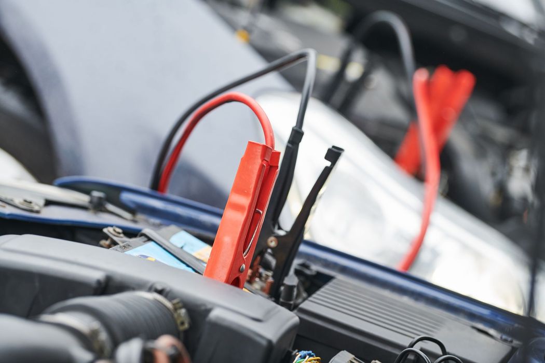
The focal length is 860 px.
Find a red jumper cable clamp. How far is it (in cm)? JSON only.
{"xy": [240, 195], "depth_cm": 83.7}
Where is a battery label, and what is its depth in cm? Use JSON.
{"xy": [157, 255], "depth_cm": 89.5}
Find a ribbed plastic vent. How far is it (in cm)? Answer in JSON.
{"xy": [378, 308], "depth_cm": 96.7}
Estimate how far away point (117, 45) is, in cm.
138.5
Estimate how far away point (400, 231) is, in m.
1.366
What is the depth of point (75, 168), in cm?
128.9
